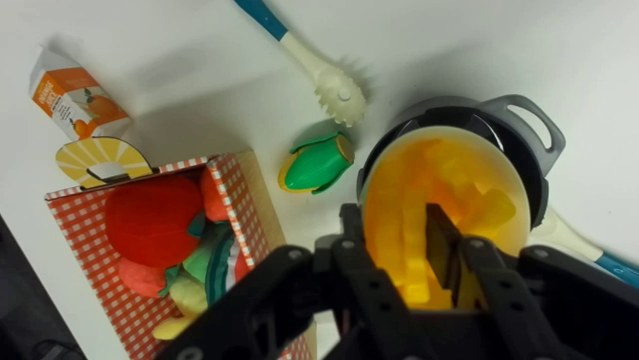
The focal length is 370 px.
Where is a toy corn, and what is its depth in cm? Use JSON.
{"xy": [319, 167], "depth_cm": 31.2}
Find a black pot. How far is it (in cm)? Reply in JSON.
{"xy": [444, 116], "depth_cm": 23.0}
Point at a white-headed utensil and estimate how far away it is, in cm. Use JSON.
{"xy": [342, 95], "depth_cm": 31.2}
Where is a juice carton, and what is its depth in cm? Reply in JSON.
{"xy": [82, 102], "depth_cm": 35.6}
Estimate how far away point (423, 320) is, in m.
0.093
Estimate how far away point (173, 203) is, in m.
0.309
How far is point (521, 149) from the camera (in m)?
0.223
